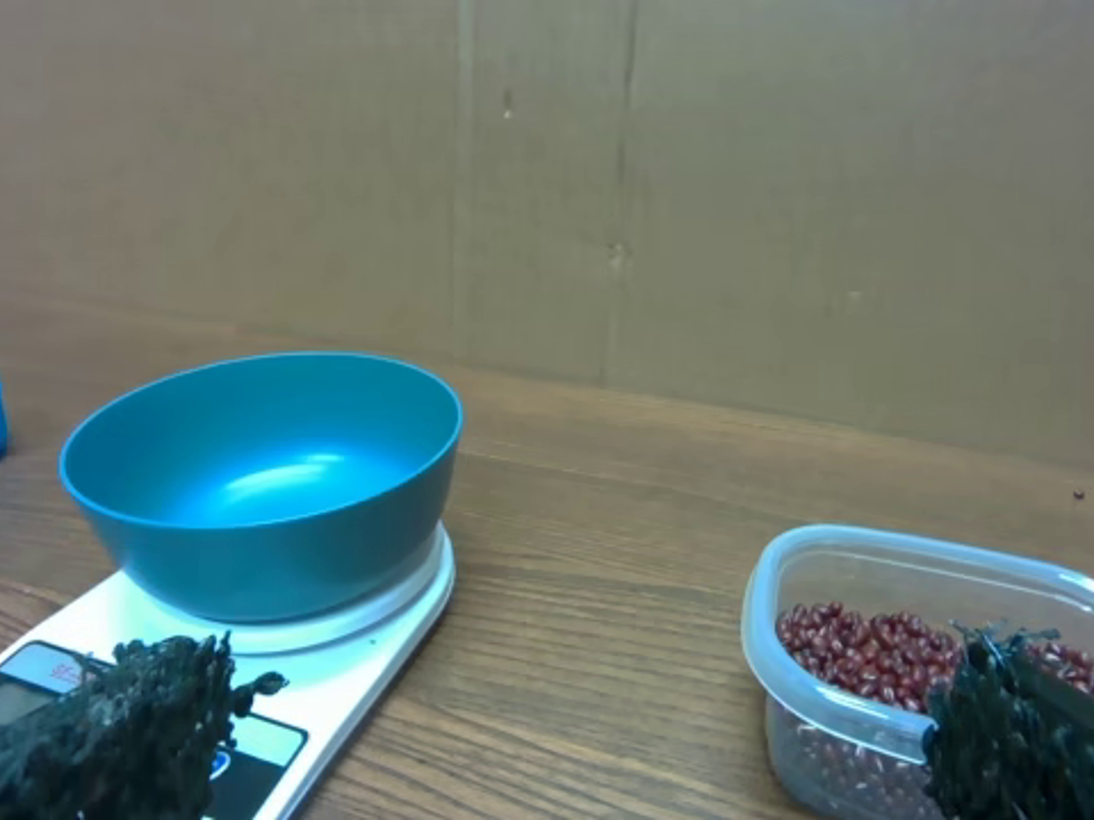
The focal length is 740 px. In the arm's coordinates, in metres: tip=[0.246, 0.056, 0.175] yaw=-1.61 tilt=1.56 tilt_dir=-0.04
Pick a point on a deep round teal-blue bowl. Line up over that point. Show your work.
Deep round teal-blue bowl: pixel (258, 477)
Spot straight below the gripper: below the picture
Gap right in the picture: about -0.175 m
Gap up in the picture: about 0.273 m
Picture right, in the arm's axes = (cos(yaw), sin(yaw)) = (cos(-1.61), sin(-1.61)) = (-0.039, -0.999)
Picture up, in the arm's axes = (-sin(yaw), cos(yaw)) = (0.999, -0.039)
Move = gap right * picture right + gap up * picture up = -0.175 * (-0.039, -0.999) + 0.273 * (0.999, -0.039) = (0.280, 0.164) m
Target = tip + move = (0.246, 0.056) + (0.280, 0.164) = (0.526, 0.220) m
Distance to move = sqrt(0.280^2 + 0.164^2) = 0.324 m
Lined up to begin with (within 0.02 m)? 0.324 >= 0.02, so no
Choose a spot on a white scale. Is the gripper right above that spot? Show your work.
White scale: pixel (343, 650)
Spot straight below the gripper: below the picture
Gap right in the picture: about -0.099 m
Gap up in the picture: about 0.172 m
Picture right, in the arm's axes = (cos(yaw), sin(yaw)) = (cos(-1.61), sin(-1.61)) = (-0.039, -0.999)
Picture up, in the arm's axes = (-sin(yaw), cos(yaw)) = (0.999, -0.039)
Move = gap right * picture right + gap up * picture up = -0.099 * (-0.039, -0.999) + 0.172 * (0.999, -0.039) = (0.176, 0.092) m
Target = tip + move = (0.246, 0.056) + (0.176, 0.092) = (0.422, 0.148) m
Distance to move = sqrt(0.176^2 + 0.092^2) = 0.199 m
Lined up (within 0.02 m)? 0.199 >= 0.02, so no
